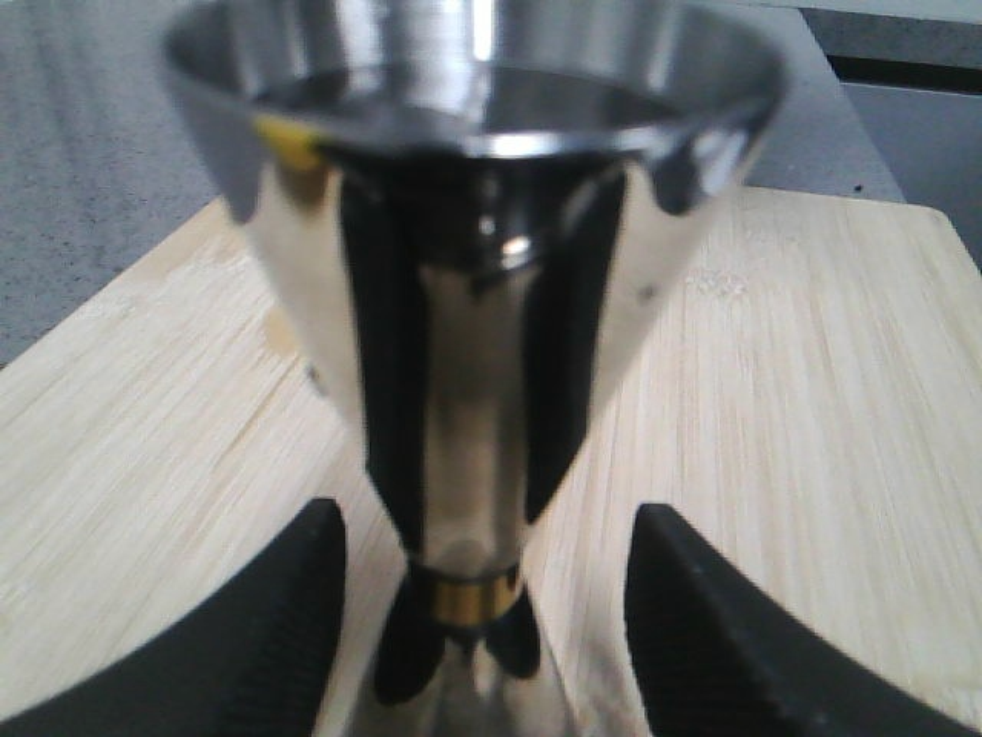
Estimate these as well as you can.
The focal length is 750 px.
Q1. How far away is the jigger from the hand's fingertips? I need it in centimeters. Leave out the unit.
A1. 7.7

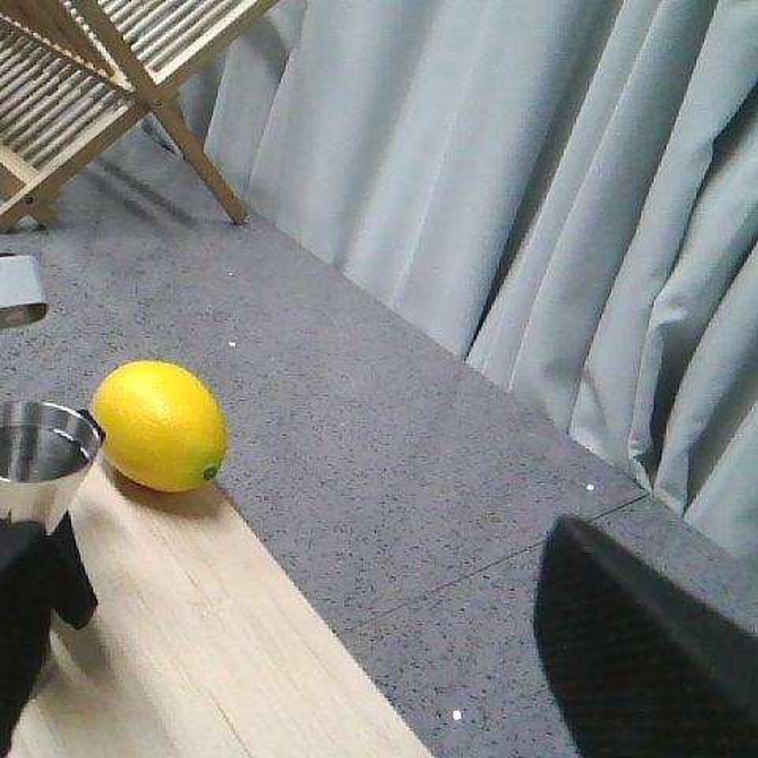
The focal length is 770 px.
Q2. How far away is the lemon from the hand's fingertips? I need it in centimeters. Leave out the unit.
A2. 29.5

